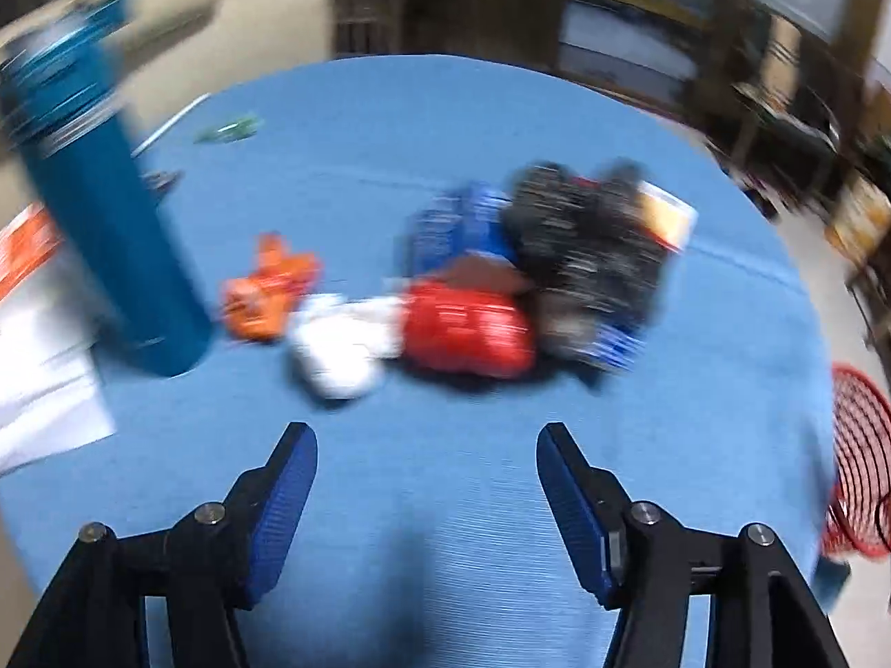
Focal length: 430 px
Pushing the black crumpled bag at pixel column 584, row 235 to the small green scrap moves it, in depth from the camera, farther
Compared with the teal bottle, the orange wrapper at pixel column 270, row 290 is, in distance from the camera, farther.
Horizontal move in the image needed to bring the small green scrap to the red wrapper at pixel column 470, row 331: right.
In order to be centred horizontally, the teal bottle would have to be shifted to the right.
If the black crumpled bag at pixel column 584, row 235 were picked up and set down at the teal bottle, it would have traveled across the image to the left.
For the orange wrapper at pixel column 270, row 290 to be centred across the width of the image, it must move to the right.
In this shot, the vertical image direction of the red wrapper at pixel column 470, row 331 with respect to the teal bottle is down.
